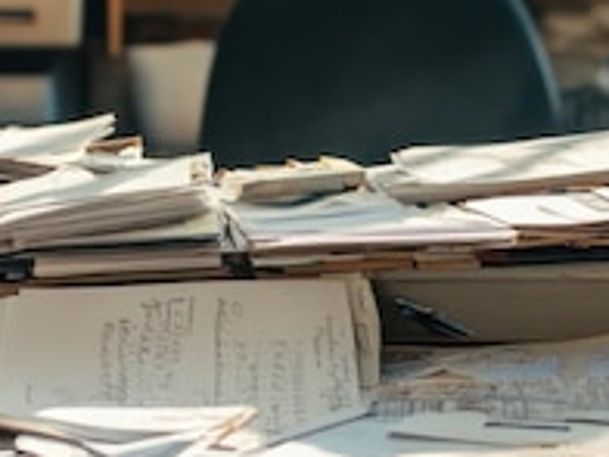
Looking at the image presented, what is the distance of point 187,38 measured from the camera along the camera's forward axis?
15.3 ft

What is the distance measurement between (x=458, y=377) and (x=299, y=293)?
16 centimetres

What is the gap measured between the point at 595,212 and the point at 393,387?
0.90 feet

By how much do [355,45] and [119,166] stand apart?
1002mm

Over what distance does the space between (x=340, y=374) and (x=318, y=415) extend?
7cm

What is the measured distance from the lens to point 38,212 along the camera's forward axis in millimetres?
2042

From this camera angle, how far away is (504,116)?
10.6 feet

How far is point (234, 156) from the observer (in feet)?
10.5

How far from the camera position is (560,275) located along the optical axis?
82.2 inches

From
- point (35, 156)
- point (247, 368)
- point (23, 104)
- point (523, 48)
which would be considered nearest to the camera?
point (247, 368)

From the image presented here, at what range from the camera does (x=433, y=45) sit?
326 centimetres

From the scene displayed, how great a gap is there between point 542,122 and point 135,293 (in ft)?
4.26

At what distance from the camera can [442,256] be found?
2.07 meters

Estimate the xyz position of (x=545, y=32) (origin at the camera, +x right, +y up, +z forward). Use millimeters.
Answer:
(484, 393, 4748)

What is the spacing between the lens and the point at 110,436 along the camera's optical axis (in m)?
1.80

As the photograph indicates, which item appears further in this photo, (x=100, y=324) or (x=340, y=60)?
(x=340, y=60)

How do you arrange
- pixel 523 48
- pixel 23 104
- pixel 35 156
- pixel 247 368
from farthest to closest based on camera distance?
pixel 23 104 → pixel 523 48 → pixel 35 156 → pixel 247 368

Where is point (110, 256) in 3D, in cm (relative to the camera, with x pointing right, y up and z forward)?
(-17, -2, 205)

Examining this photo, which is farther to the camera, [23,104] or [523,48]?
[23,104]

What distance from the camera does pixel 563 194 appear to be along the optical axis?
2.22 meters

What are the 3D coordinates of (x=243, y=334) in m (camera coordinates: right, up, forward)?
(-0.05, -0.09, 2.00)

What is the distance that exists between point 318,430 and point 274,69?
1.46 meters
